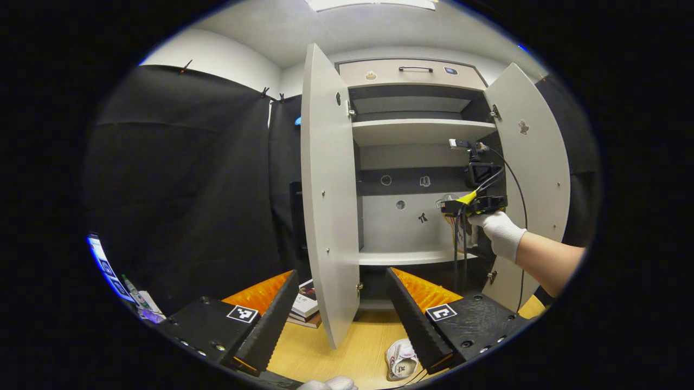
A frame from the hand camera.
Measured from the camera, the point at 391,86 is 17.2 inches away.
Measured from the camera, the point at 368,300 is 19.0 inches away.
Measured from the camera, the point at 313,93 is 8.6 inches away.
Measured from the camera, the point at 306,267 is 39.1 inches away.
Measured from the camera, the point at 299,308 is 18.1 inches away.
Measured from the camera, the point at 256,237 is 32.5 inches away.
